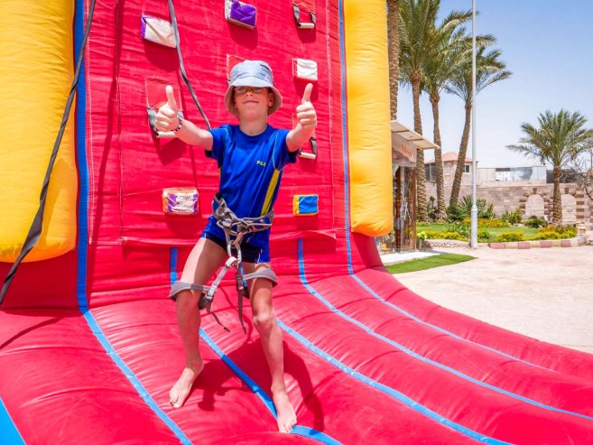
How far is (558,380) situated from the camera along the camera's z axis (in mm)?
2486

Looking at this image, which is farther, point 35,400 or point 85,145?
point 85,145

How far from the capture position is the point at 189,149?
3135mm

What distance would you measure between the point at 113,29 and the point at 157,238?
132 cm

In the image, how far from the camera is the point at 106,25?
2836mm

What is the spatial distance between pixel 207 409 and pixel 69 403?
544 millimetres

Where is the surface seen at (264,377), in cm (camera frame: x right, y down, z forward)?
(-16, 78, 234)

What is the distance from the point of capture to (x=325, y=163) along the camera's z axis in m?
4.03

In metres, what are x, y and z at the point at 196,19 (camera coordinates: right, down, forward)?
(-0.70, -1.42, 3.24)

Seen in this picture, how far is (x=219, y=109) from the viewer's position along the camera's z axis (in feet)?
10.9

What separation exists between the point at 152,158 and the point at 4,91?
0.88 m

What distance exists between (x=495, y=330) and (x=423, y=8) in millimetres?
20107

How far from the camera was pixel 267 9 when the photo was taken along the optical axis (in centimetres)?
367

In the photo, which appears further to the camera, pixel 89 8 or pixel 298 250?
pixel 298 250

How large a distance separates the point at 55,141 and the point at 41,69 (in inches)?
14.6

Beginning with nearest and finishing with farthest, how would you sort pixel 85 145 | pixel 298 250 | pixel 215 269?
pixel 215 269 → pixel 85 145 → pixel 298 250

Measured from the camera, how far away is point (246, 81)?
2.16 metres

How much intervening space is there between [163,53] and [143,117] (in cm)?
48

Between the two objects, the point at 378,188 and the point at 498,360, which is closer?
the point at 498,360

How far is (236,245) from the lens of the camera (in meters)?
2.14

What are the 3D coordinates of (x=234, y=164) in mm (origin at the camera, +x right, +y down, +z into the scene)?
(-298, -277, 2226)

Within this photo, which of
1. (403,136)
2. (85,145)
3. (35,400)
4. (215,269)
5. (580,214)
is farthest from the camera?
(580,214)

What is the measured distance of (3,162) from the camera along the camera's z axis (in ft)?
7.40
